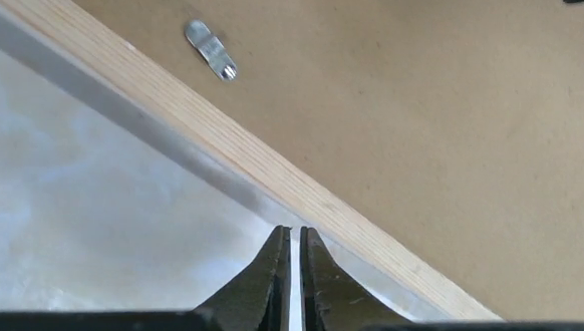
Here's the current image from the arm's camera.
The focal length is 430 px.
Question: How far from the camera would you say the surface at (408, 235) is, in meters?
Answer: 0.196 meters

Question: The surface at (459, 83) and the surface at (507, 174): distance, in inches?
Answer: 2.1 inches

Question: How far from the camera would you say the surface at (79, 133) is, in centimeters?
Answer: 14.7 centimeters

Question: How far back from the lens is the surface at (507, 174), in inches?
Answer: 8.4 inches

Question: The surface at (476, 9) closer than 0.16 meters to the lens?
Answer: no

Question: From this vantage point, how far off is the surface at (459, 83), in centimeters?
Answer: 20.0 centimeters

